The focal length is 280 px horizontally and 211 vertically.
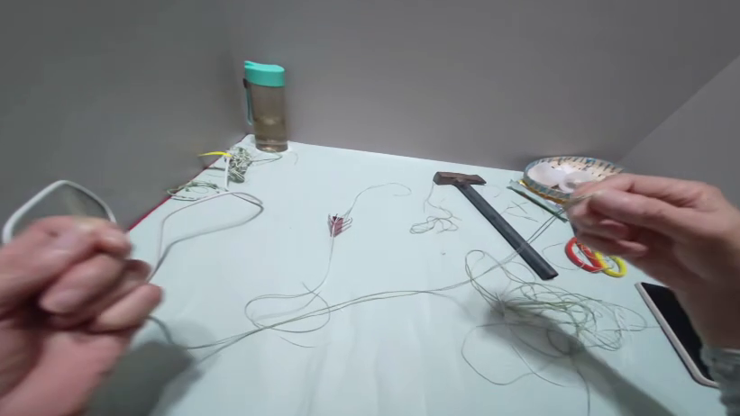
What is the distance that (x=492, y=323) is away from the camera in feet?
0.969

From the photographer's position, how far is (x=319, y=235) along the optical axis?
1.256 ft

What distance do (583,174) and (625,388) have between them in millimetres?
492

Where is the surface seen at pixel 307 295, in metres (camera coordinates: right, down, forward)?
(-0.068, 0.127, 0.296)

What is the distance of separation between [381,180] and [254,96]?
0.299 meters

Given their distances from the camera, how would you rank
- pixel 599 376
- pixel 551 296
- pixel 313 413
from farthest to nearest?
pixel 551 296, pixel 599 376, pixel 313 413

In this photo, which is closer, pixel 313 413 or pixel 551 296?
pixel 313 413

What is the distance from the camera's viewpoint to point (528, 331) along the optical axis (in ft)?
0.961

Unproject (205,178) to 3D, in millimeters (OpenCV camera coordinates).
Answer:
(-257, -58, 462)

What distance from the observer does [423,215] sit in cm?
46.1

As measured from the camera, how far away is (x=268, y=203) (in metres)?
0.433

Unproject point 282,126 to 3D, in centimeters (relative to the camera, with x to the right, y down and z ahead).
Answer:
(-16.5, -20.0, 57.4)

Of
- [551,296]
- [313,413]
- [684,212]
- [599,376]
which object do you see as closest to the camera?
[684,212]

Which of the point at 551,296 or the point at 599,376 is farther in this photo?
the point at 551,296

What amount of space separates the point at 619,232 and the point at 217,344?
1.107 ft

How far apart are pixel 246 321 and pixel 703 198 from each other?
36.2cm

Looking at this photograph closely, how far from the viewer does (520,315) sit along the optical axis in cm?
31.1

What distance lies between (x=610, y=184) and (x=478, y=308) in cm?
22.2

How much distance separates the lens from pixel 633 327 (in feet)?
1.054

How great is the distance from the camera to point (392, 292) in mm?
313

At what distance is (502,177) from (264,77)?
0.508 m

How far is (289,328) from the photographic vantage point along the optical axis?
0.259m

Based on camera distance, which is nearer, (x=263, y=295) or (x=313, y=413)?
(x=313, y=413)
